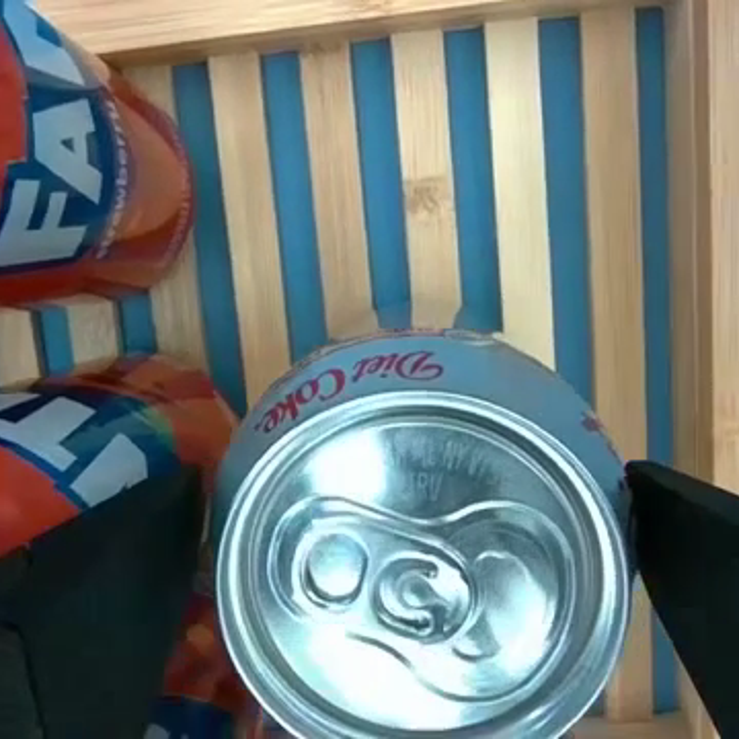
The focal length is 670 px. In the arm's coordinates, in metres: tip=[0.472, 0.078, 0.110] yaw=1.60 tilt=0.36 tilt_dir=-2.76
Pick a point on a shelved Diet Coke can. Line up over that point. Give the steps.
Shelved Diet Coke can: at (421, 559)
Going straight down, the gripper lands at: (412, 490)
Offset right in the picture ≈ 0.002 m
Offset up in the picture ≈ -0.006 m
Picture right, in the arm's axes = (cos(yaw), sin(yaw)) = (cos(1.60), sin(1.60)) = (-0.029, 1.000)
Picture up, in the arm's axes = (-sin(yaw), cos(yaw)) = (-1.000, -0.029)
Move = offset right * picture right + offset up * picture up = 0.002 * (-0.029, 1.000) + (-0.006) * (-1.000, -0.029) = (0.006, 0.002) m
New position = tip + move = (0.472, 0.078) + (0.006, 0.002) = (0.478, 0.080) m
Length of the move = sqrt(0.006^2 + 0.002^2) = 0.006 m
Already lined up (within 0.02 m)? 0.006 < 0.02, so yes
